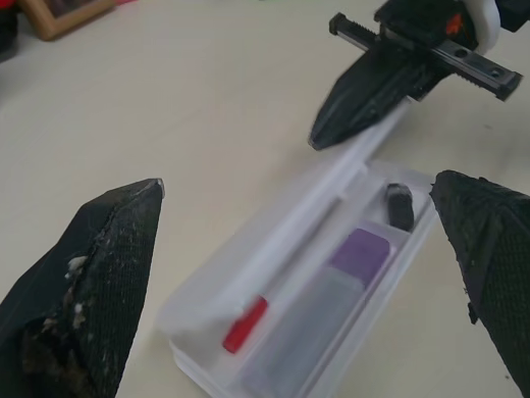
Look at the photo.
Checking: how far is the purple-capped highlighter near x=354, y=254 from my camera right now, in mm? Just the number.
259

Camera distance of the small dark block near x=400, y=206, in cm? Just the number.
27.3

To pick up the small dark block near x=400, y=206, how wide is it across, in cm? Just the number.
1.7

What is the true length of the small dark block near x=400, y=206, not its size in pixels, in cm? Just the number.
3.1

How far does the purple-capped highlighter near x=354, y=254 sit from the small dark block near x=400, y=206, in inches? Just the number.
1.8

